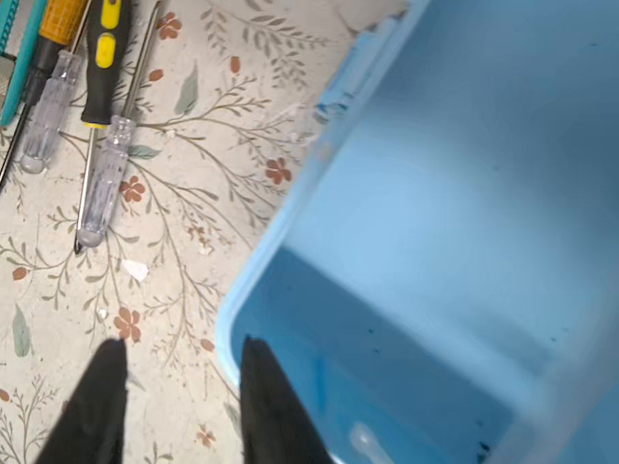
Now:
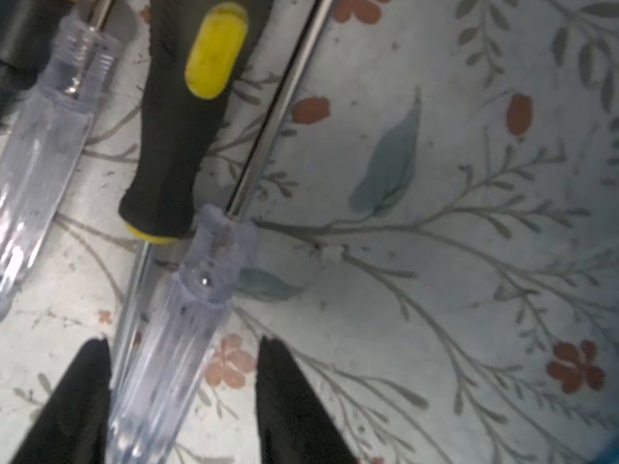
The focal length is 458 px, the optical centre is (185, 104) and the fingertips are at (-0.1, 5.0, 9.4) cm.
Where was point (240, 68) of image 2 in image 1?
[121, 59]
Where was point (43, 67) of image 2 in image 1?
[53, 69]
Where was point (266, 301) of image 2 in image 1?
[146, 159]
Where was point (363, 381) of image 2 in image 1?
[189, 190]
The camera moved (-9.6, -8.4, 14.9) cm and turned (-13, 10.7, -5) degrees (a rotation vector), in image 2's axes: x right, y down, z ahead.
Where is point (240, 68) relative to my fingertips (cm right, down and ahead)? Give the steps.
Same point in image 1: (121, 59)
Lens distortion: small
Corrected for the turn = (121, 59) rotated by (13, -10.7, 5) degrees = (34, -65)
Parallax in x = 34 − 240 = -206 px
Pixels from centre = 34 − 185 = -151 px
Depth = (focal length × move right − pixels from centre × move ahead) ÷ parallax = (458 × (-9.6) − (-151) × 14.9) ÷ (-206) = (-4396.8 − (-2249.9)) ÷ (-206) = -2146.9 ÷ (-206) = 10.4 cm
Right of the camera = (x − centre x) × depth ÷ focal length = (240 − 185) × 10.4 ÷ 458 = 1.2 cm
Down from the camera = (y − centre y) × depth ÷ focal length = (68 − 104) × 10.4 ÷ 458 = -0.8 cm
Offset = (right, down, depth) − fingertips = (1.2, -0.8, 10.4) − (-0.1, 5.0, 9.4) = (1.3, -5.8, 1.0) cm
Between the fingers? no
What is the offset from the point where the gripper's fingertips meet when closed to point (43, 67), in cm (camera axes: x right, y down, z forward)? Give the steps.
Same point in image 1: (53, 69)
Lens distortion: small
Corrected for the turn = (53, 69) rotated by (13, -10.7, 5) degrees = (-47, -64)
Parallax in y = -64 − 67 = -131 px
Pixels from centre = -64 − 104 = -168 px
Depth = (focal length × move down − pixels from centre × move ahead) ÷ parallax = (458 × (-8.4) − (-168) × 14.9) ÷ (-131) = (-3847.2 − (-2503.2)) ÷ (-131) = -1344 ÷ (-131) = 10.3 cm
Right of the camera = (x − centre x) × depth ÷ focal length = (43 − 185) × 10.3 ÷ 458 = -3.2 cm
Down from the camera = (y − centre y) × depth ÷ focal length = (67 − 104) × 10.3 ÷ 458 = -0.8 cm
Offset = (right, down, depth) − fingertips = (-3.2, -0.8, 10.3) − (-0.1, 5.0, 9.4) = (-3.1, -5.8, 0.9) cm
Between the fingers? no
